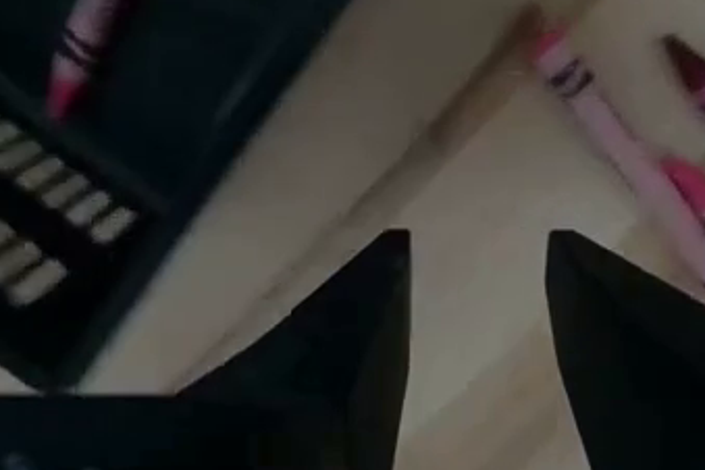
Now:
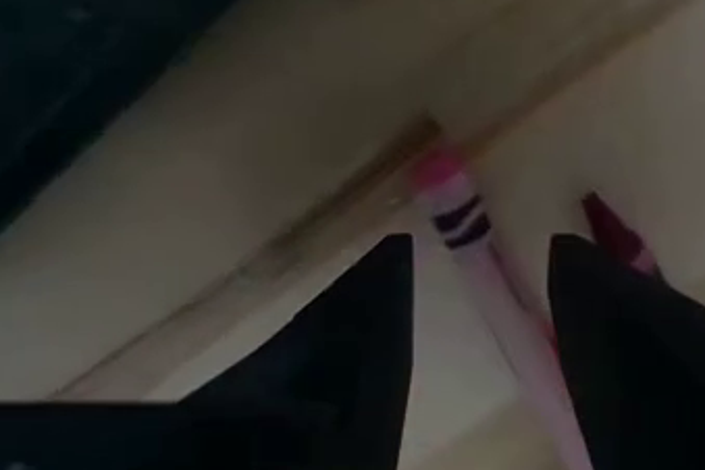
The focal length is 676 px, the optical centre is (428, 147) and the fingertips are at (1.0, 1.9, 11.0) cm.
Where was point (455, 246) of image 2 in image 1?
[569, 96]
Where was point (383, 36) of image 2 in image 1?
out of view
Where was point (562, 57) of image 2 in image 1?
out of view
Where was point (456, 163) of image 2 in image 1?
[558, 32]
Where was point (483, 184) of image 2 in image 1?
[581, 46]
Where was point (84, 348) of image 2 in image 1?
[287, 249]
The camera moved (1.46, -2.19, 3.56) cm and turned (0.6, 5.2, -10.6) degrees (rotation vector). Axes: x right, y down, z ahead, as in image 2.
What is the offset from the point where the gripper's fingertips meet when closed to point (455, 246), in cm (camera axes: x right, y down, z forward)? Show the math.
In image 1: (569, 96)
Lens distortion: small
With the camera's turn undone = (569, 96) rotated by (-0.6, -5.2, 10.6) degrees = (512, 125)
Shift in y = 125 - 246 = -121 px
Pixels from centre = 125 - 147 = -22 px
Depth = (focal length · move down - pixels from centre · move ahead) / shift = (676 · (-2.19) - (-22) · 3.56) / (-121) = (-1480.44 - (-78.32)) / (-121) = -1402.12 / (-121) = 11.6 cm
Right of the camera = (x - centre x) · depth / focal length = (455 - 428) · 11.6 / 676 = 0.5 cm
Down from the camera = (y - centre y) · depth / focal length = (246 - 147) · 11.6 / 676 = 1.7 cm
Offset = (right, down, depth) - fingertips = (0.5, 1.7, 11.6) - (1.0, 1.9, 11.0) = (-0.5, -0.2, 0.6) cm
Between the fingers? maybe
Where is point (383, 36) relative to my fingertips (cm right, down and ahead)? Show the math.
In image 1: out of view, so can't triangulate
Depth by eye ≈ 11.4 cm
Right of the camera = (x - centre x) · depth / focal length = (383 - 428) · 11.4 / 676 = -0.8 cm
Down from the camera = (y - centre y) · depth / focal length = (36 - 147) · 11.4 / 676 = -1.9 cm
Offset = (right, down, depth) - fingertips = (-0.8, -1.9, 11.4) - (1.0, 1.9, 11.0) = (-1.8, -3.8, 0.4) cm
Between the fingers? no
